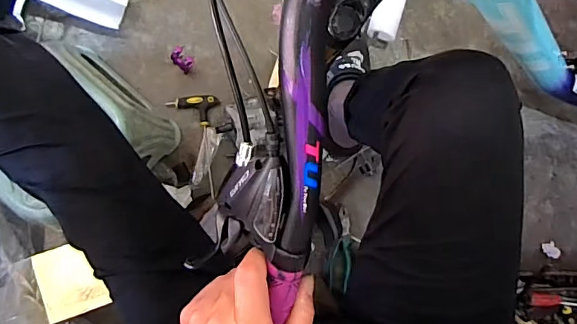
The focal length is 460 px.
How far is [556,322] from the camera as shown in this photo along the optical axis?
37.91 inches

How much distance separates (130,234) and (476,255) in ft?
1.352

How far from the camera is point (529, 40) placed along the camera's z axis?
0.536 meters

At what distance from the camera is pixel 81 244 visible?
584 mm

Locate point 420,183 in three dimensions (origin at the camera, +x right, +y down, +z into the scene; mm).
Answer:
(132, 22, 456)

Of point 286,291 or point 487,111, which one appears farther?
point 487,111

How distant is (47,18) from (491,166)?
85.8 centimetres

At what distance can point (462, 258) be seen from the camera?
1.486 feet

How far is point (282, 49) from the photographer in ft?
0.923

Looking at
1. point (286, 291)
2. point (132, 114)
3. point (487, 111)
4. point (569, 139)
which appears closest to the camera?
point (286, 291)

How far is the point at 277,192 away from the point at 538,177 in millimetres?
901

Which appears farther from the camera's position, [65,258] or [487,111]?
[65,258]

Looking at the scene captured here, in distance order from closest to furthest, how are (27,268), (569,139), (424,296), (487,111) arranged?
(487,111) → (424,296) → (27,268) → (569,139)

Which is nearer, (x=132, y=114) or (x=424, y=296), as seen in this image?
(x=424, y=296)

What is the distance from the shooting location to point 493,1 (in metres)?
0.456

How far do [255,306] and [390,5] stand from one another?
2.524 ft

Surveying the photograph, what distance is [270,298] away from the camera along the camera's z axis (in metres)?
0.336

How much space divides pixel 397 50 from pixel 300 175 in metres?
0.754

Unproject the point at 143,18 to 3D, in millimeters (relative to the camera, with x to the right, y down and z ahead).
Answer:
(-289, -288, 913)

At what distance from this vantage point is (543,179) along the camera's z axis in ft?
3.328

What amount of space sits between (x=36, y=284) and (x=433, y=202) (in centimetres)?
72.2

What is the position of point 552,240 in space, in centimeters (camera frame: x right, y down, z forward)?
(58.9, 17.5, 101.8)

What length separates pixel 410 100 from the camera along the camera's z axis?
0.458 meters
